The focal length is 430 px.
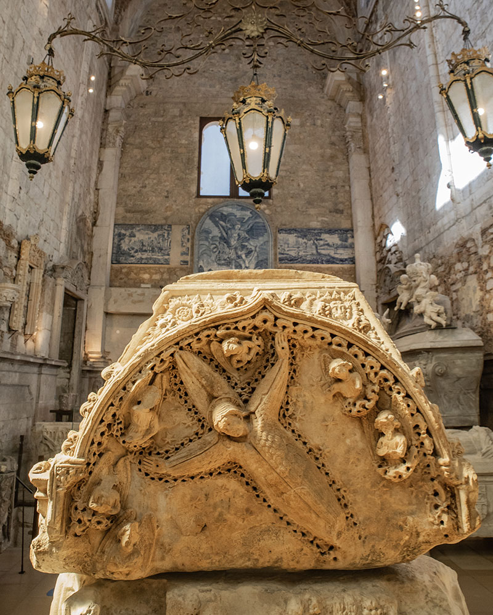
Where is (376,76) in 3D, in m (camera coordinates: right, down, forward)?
(2.76, -4.93, 9.06)

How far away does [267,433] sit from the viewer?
1315 mm

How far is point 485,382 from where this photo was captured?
16.3ft

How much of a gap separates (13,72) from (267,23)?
3981 mm

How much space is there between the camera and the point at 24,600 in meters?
2.48

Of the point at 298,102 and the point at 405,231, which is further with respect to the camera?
the point at 298,102

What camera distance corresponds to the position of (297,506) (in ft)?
4.25

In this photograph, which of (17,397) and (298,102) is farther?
(298,102)

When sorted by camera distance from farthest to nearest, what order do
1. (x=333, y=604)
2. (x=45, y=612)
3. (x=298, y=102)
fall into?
(x=298, y=102) > (x=45, y=612) > (x=333, y=604)

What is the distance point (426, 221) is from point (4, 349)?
6305 millimetres

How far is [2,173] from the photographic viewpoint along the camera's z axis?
521 cm

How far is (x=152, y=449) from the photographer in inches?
53.8

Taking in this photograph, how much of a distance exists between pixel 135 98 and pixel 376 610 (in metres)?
11.2

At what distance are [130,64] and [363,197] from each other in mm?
5992

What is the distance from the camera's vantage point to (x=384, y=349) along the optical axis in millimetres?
1360

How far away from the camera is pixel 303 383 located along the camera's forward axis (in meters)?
1.42

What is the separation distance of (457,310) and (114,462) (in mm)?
5442

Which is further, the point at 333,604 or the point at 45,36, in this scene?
the point at 45,36

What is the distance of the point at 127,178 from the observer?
9781 mm

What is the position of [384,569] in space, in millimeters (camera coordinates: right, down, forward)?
(467, 885, 1438)

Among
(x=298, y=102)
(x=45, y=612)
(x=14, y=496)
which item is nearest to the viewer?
(x=45, y=612)

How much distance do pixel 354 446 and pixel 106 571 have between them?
2.73 ft

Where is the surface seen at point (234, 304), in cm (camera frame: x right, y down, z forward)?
(-4, -1, 138)
